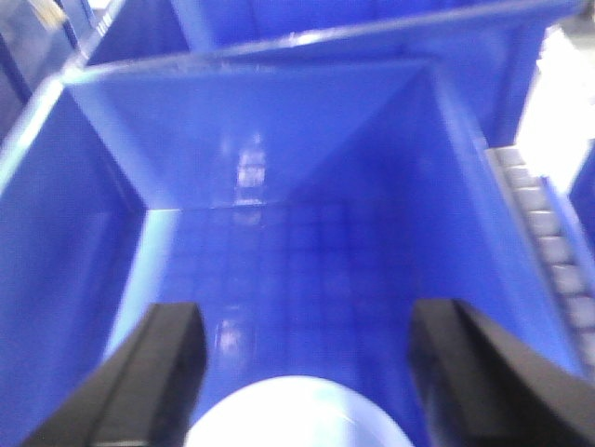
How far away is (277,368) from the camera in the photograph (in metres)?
0.381

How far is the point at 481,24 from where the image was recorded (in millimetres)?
408

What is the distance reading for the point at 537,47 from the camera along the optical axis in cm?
43.2

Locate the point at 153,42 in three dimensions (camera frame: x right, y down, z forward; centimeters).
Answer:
(-18.6, -21.6, 60.3)

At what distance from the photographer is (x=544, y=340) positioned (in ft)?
0.709

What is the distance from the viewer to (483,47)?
1.393 ft

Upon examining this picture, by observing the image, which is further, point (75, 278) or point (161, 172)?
point (161, 172)

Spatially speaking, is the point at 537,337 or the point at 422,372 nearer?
the point at 422,372

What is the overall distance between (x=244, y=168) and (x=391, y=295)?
19.4cm

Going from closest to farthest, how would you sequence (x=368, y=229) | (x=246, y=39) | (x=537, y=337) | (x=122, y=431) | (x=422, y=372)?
(x=122, y=431)
(x=422, y=372)
(x=537, y=337)
(x=368, y=229)
(x=246, y=39)

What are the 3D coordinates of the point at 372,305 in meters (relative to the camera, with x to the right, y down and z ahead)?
(0.068, 0.089, 0.420)

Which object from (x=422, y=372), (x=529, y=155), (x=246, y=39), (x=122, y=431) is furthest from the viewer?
(x=246, y=39)

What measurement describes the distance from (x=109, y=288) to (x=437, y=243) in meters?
0.306

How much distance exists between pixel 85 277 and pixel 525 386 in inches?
16.17

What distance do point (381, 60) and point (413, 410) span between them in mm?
292

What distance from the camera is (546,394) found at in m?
0.074

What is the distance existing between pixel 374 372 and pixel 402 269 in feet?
0.361

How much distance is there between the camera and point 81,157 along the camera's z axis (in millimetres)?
417

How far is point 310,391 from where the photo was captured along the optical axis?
357 millimetres

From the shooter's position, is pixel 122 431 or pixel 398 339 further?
pixel 398 339

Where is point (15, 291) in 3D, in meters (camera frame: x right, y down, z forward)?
(-0.197, 0.058, 0.324)

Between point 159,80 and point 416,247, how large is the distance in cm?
28.2

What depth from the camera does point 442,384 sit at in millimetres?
91
